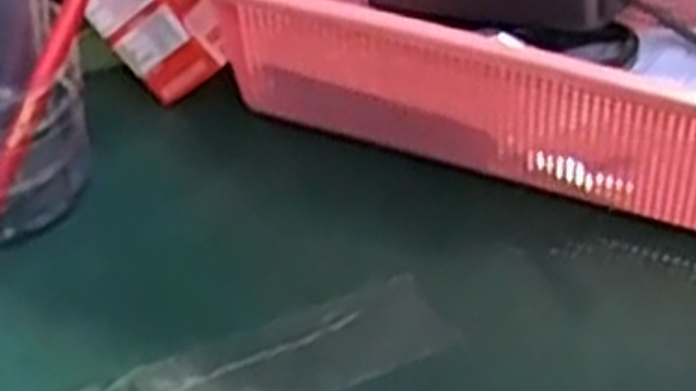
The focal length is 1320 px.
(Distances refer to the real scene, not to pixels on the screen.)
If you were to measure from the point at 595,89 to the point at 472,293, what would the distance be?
9.1 cm

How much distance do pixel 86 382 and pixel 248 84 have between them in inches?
6.51

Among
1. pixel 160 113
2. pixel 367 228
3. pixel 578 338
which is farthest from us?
pixel 160 113

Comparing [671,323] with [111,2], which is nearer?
[671,323]

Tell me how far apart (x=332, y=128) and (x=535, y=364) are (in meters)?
0.154

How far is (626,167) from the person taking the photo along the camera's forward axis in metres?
0.516

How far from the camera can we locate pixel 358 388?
45.9cm

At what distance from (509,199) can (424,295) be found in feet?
0.230

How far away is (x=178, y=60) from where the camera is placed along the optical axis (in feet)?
1.933

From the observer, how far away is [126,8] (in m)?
0.586

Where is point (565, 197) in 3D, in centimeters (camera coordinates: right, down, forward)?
(9.1, 0.1, 54.7)

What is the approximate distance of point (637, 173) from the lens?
51.7 cm

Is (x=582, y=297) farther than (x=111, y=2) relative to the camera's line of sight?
No

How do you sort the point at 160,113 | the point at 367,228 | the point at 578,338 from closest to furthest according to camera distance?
the point at 578,338 → the point at 367,228 → the point at 160,113

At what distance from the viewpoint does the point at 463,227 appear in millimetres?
539

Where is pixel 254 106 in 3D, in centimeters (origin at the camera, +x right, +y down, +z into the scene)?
(-4.1, -3.9, 58.7)

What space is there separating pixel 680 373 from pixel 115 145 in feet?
0.873

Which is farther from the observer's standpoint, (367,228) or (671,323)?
(367,228)

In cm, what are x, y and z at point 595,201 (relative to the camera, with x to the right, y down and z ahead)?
(10.2, 0.2, 54.2)

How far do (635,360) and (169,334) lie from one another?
0.564ft

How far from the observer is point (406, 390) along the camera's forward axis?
462mm

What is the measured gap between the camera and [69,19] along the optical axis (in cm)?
51.0

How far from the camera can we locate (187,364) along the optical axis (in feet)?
1.548
